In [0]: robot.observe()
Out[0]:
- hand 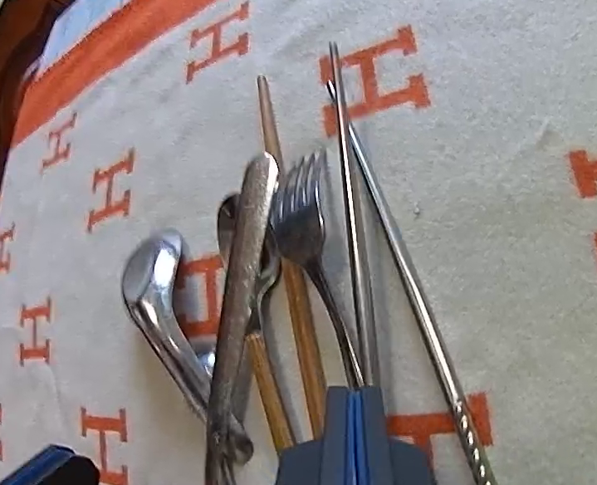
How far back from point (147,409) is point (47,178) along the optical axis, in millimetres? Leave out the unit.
136
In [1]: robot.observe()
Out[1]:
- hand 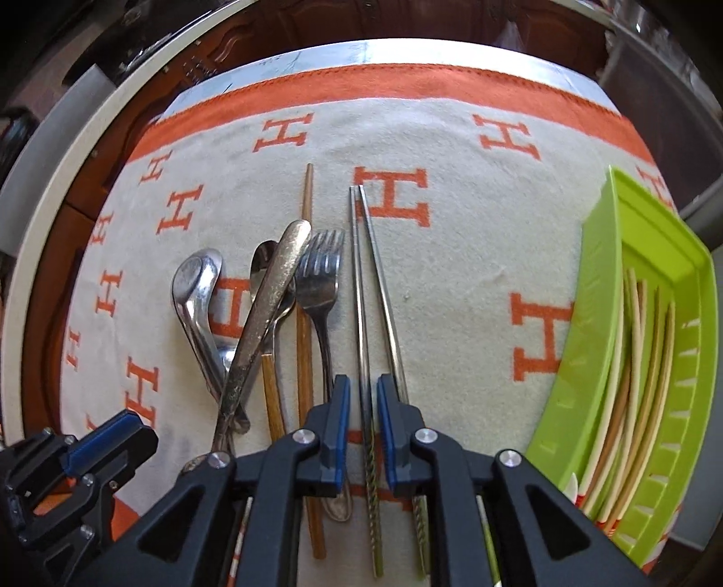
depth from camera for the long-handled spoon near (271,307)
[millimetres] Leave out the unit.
133
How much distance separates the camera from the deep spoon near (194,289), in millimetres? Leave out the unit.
134
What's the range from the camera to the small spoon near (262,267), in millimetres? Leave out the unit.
142
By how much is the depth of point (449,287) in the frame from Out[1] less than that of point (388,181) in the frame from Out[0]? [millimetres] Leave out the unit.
49
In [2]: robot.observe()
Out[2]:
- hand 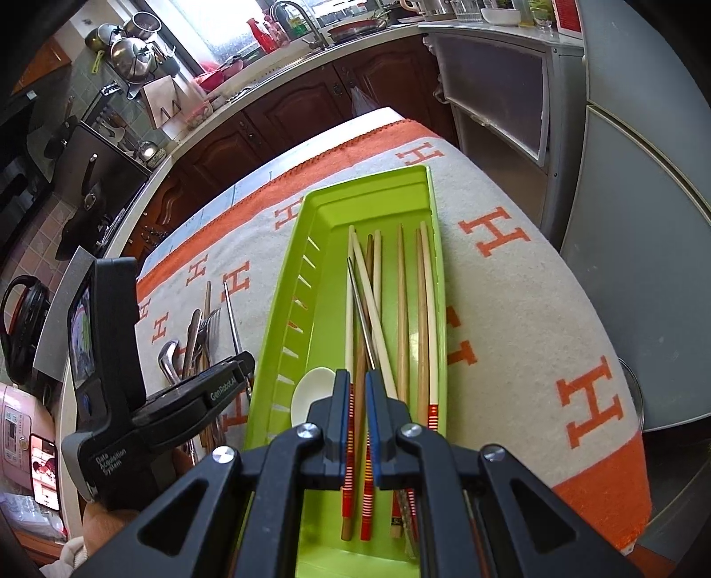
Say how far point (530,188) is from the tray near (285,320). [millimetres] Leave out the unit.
771
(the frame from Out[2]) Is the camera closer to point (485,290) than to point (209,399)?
no
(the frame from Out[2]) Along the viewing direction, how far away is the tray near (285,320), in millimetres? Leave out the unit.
193
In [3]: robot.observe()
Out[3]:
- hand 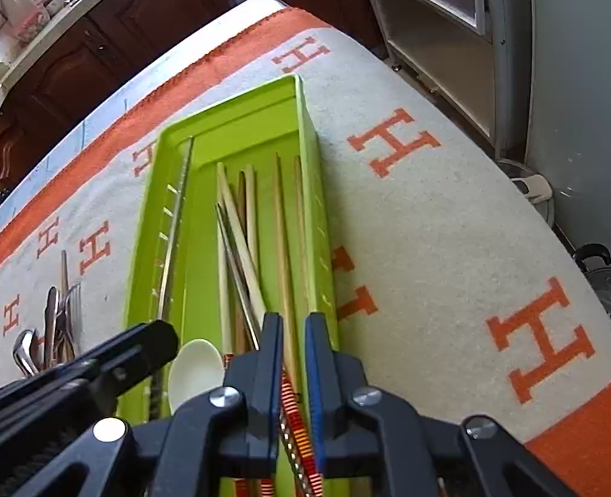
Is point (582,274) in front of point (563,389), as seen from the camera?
no
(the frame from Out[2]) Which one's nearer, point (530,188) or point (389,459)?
point (389,459)
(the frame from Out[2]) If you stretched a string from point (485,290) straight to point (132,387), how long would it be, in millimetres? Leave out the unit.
224
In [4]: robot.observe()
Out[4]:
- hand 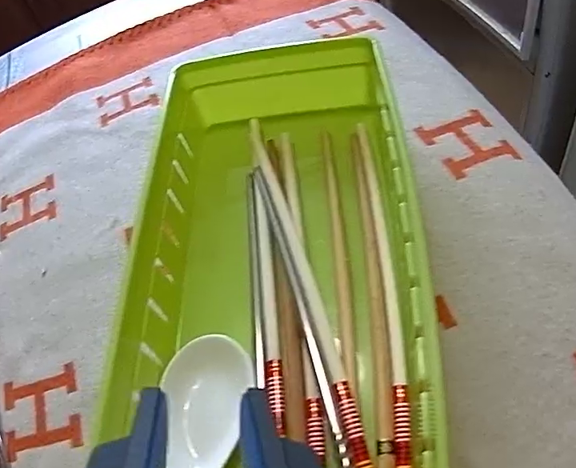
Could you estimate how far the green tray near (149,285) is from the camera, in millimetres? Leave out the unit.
199
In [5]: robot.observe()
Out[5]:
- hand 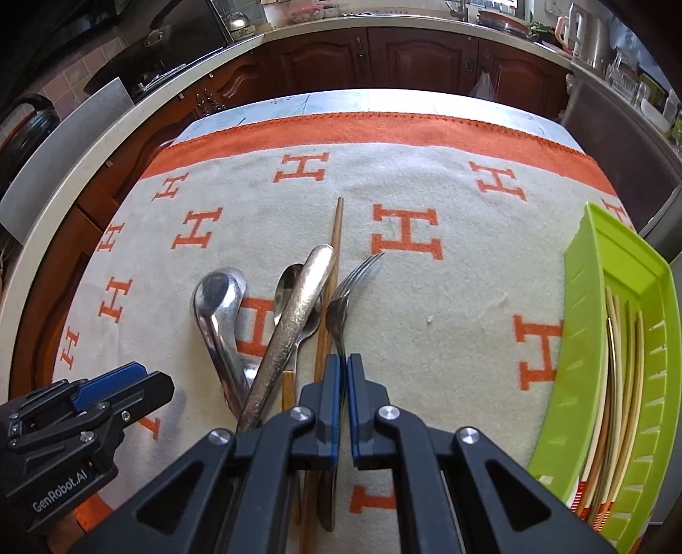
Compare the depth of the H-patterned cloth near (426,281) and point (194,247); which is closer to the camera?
H-patterned cloth near (426,281)
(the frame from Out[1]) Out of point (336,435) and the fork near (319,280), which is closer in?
point (336,435)
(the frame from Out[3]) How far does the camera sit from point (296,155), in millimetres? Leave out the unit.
254
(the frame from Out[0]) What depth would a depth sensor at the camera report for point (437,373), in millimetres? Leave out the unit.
150
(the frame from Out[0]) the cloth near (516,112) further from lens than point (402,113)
no
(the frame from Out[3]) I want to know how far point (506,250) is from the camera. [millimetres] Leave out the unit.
175
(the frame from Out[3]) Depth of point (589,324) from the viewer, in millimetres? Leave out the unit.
141
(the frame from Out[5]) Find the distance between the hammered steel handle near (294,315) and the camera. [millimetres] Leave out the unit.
134
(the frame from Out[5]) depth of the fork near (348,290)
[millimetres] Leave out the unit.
150
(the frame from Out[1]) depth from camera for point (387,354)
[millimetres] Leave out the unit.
132
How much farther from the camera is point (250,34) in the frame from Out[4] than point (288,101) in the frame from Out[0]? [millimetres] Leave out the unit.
140
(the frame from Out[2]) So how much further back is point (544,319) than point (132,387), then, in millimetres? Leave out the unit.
60
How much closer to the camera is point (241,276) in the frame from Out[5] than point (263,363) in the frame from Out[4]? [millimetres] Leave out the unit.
34
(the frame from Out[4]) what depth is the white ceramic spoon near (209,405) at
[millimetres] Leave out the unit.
190
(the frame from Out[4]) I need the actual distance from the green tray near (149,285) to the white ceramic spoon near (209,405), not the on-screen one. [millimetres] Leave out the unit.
56
